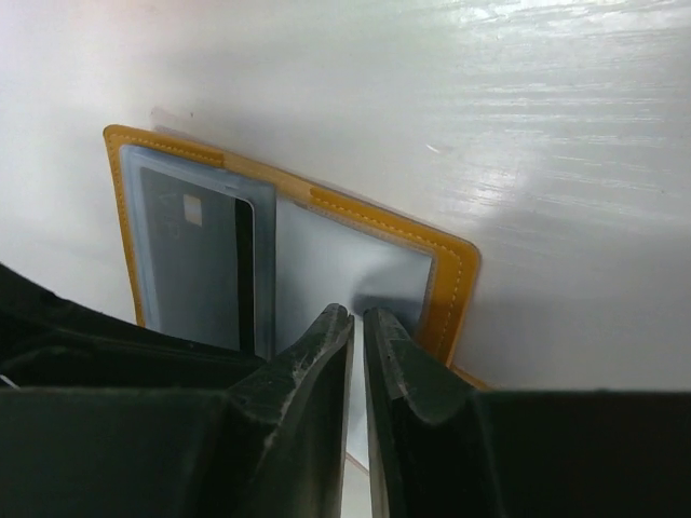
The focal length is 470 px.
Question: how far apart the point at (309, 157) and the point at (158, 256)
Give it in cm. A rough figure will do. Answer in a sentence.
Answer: As the crow flies, the point at (309, 157) to the point at (158, 256) is 9 centimeters.

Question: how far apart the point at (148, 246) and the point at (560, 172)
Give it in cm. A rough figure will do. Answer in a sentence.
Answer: As the crow flies, the point at (148, 246) to the point at (560, 172) is 17 centimeters.

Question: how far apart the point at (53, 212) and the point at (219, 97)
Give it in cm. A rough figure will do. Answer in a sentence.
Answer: As the crow flies, the point at (53, 212) to the point at (219, 97) is 20 centimeters.

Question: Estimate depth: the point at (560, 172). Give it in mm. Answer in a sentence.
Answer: The point at (560, 172) is at a depth of 104 millimeters.

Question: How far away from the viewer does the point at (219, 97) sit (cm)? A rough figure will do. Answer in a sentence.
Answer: The range from the camera to the point at (219, 97) is 17 centimeters.

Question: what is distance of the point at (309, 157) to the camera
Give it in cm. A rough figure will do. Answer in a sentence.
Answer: The point at (309, 157) sits 15 centimeters from the camera.

